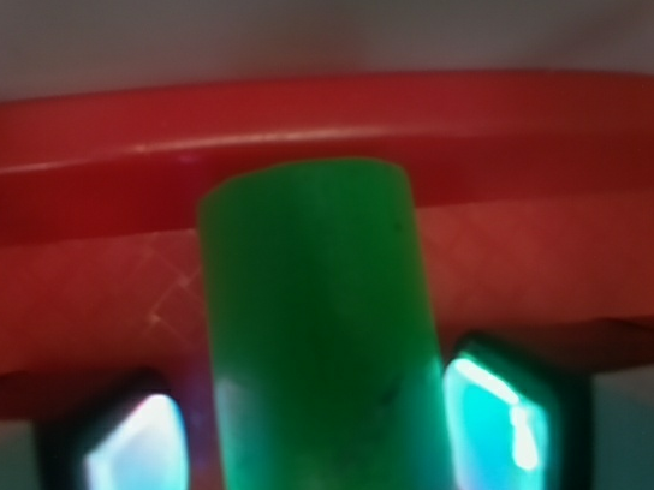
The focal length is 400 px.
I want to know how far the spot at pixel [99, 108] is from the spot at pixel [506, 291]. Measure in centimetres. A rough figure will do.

It's about 8 cm.

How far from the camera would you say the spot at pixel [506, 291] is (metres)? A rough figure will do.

I'd estimate 0.08 m.

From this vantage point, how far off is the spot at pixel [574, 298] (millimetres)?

Roughly 80 mm from the viewpoint.

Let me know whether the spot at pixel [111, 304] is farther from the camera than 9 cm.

No.

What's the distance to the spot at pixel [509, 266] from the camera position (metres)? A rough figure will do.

Around 0.08 m.

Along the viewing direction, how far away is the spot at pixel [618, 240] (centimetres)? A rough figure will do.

It's 8 cm away.

